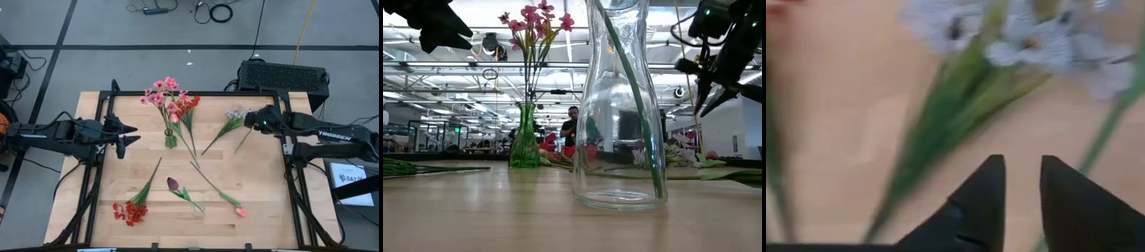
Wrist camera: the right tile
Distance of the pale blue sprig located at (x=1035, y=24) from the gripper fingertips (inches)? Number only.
4.9

